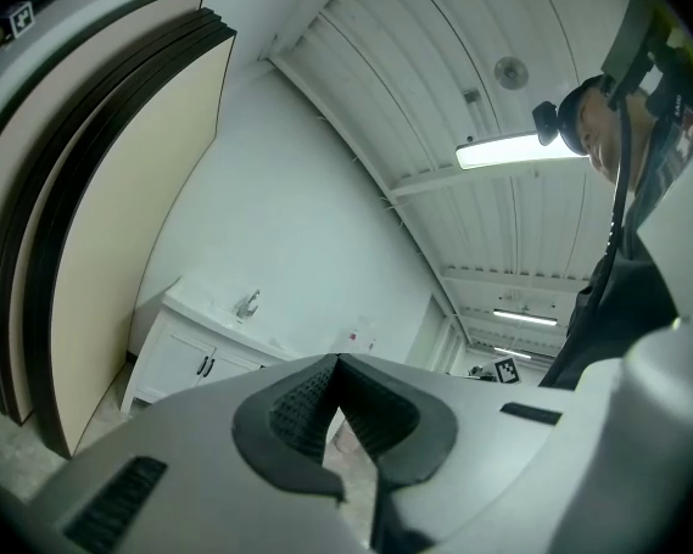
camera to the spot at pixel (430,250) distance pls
Depth: 288.2 centimeters.
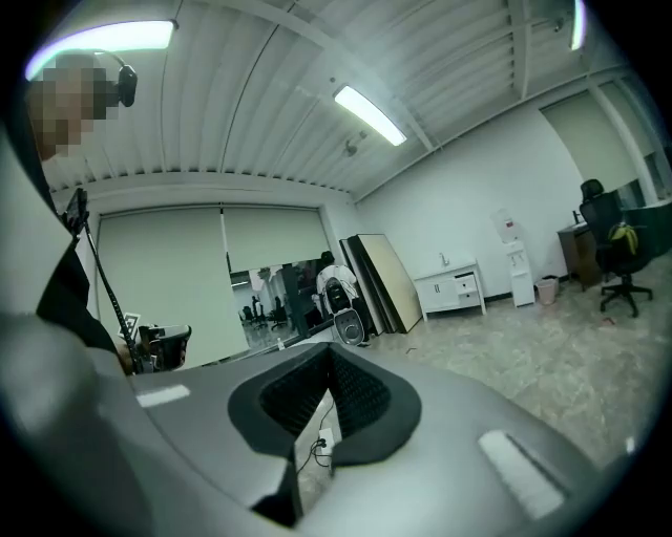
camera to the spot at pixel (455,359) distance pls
Depth: 124.8 centimeters.
